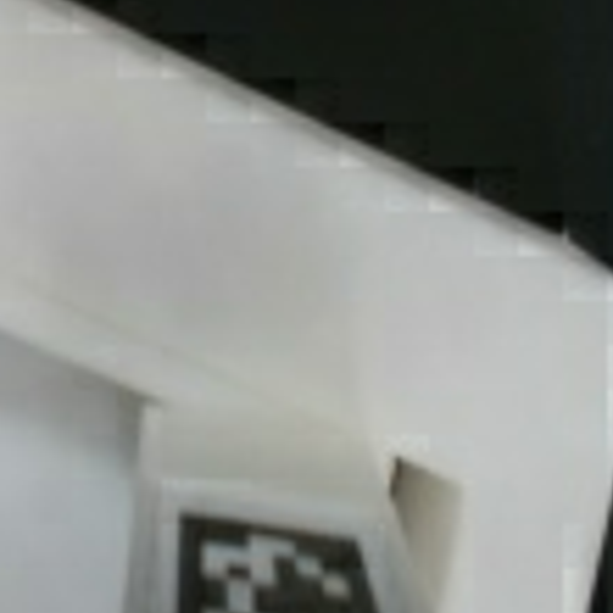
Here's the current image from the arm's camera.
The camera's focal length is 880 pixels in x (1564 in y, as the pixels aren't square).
Quick one: depth of the spot at pixel (181, 36), in millimeters? A rough figure will do.
Answer: about 139 millimeters
Estimate the distance from the camera to the spot at pixel (197, 36). [millimeters] A rough figure will do.
Answer: about 140 millimeters
Looking at this photo, what's the depth of the spot at pixel (47, 64), in millimeters? A rough figure will do.
Answer: about 109 millimeters
Need the closer of the spot at pixel (309, 314) and the spot at pixel (342, 125) to the camera.
Answer: the spot at pixel (309, 314)
Can you measure the spot at pixel (236, 125) to the spot at pixel (197, 36), in millimeters? A rough figure will do.
Answer: about 30 millimeters
I need to know if the spot at pixel (236, 125) is closer than 180 millimeters to the camera.
Answer: yes
